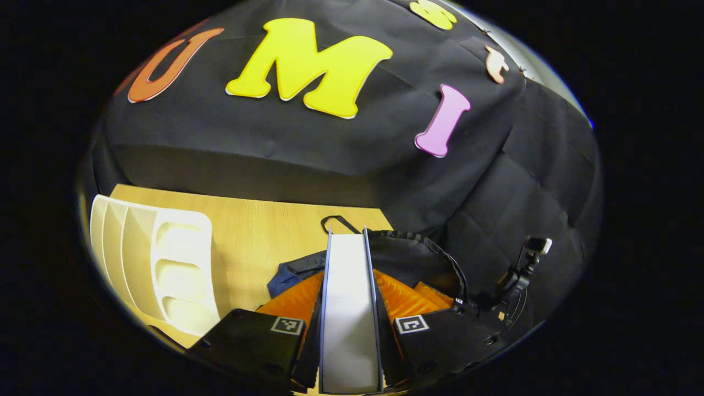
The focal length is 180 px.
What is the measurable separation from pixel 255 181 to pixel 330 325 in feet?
1.590

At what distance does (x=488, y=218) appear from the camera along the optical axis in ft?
2.028

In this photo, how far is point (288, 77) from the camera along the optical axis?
0.952ft

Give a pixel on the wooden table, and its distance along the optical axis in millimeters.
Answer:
(258,231), 431 millimeters

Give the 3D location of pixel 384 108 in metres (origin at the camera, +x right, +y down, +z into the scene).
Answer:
(0.097, -0.299, 0.427)

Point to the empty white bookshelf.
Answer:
(159, 263)

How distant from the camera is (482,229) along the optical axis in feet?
2.059

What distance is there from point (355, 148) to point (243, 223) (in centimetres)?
40.8

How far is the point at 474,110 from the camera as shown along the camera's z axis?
0.447 m

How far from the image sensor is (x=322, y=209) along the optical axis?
622 millimetres

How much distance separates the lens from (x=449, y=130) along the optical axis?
495mm

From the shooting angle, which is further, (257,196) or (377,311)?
(257,196)

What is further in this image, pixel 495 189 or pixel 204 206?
pixel 495 189

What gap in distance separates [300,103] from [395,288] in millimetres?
449

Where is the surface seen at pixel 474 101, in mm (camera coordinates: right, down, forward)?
(452, -414, 413)

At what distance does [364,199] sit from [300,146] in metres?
0.346

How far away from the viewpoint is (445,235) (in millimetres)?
773

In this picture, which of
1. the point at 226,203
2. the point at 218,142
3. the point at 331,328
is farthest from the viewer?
the point at 226,203

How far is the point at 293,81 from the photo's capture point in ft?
0.992

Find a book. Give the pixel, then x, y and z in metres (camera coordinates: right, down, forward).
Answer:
(348, 308), at (-0.001, 0.078, 0.091)
